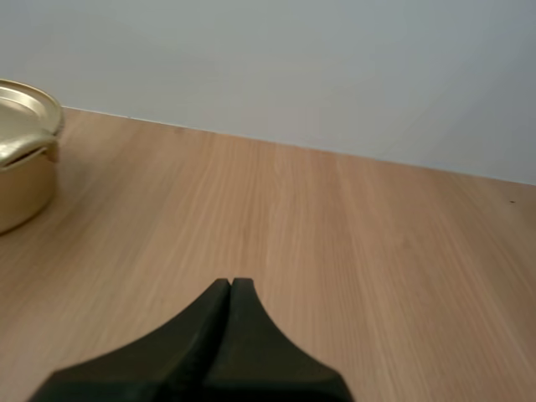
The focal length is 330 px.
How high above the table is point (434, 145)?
Its height is 1.4 inches.
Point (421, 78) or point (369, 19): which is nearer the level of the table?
It's point (421, 78).
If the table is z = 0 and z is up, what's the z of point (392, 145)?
Its height is 1.0 inches.
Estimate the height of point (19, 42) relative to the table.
It's 2.8 inches up.
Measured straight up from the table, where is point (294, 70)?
Its height is 3.9 inches.
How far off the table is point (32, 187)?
Its height is 1.4 inches.
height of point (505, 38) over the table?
It's 6.9 inches up.
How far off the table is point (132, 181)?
It's 0.0 inches up.
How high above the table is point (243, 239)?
Its height is 0.0 inches.
